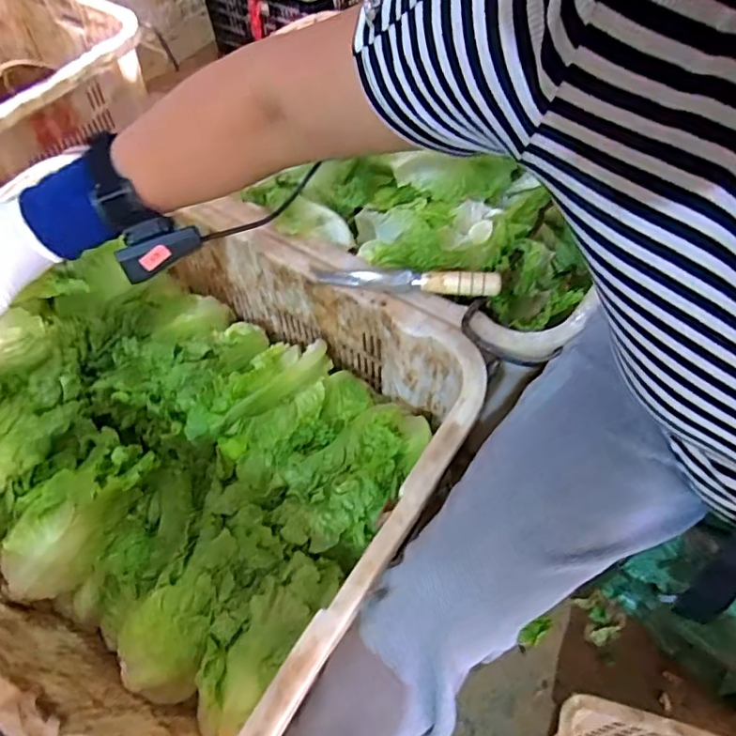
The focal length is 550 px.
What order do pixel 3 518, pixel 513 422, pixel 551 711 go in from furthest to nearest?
pixel 551 711 > pixel 3 518 > pixel 513 422

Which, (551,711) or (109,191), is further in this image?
(551,711)

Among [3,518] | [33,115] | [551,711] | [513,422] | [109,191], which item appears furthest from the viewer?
[33,115]

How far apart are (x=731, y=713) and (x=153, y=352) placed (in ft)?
2.748

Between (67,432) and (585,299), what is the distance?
607mm

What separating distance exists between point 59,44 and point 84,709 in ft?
4.112

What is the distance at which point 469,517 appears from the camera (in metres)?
0.430

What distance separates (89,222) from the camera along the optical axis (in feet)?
1.471

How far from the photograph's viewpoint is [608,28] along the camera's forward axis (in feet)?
0.631

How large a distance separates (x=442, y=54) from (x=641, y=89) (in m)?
0.090

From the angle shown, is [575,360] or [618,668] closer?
[575,360]

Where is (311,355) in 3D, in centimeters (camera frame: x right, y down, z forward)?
(-7.0, -1.6, 68.9)

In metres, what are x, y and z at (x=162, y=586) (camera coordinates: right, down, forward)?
(-0.209, 0.223, 0.566)

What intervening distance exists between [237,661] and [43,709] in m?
0.160

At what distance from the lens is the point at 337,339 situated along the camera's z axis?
0.700 metres

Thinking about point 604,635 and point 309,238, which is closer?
point 309,238

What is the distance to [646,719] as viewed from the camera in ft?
1.571

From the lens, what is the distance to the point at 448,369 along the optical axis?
0.587m

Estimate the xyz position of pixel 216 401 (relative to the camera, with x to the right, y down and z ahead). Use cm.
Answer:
(-17.9, 3.9, 65.6)

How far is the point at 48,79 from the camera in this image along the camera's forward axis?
0.867 m

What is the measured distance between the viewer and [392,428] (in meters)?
0.631

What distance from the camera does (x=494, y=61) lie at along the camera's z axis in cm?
23.0

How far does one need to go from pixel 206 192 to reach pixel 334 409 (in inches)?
12.22
